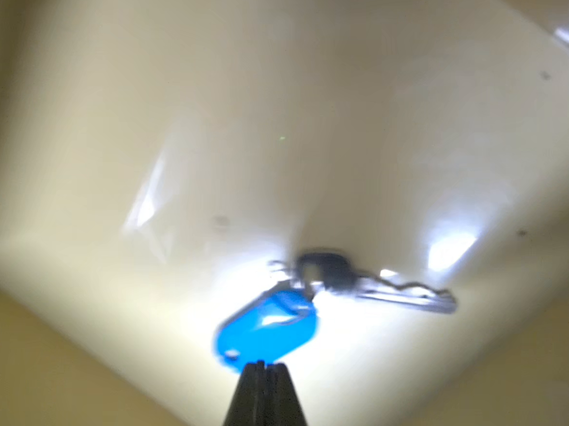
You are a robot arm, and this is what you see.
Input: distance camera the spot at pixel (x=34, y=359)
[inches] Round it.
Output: about 5 in
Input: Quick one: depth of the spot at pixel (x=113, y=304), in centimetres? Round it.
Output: about 15 cm
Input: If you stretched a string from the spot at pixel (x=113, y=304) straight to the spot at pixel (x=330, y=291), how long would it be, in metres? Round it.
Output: about 0.10 m
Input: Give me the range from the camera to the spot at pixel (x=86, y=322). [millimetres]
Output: about 153 mm
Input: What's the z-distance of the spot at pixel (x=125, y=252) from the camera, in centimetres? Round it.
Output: about 13 cm
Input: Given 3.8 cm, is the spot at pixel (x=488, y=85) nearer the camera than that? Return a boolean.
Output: false
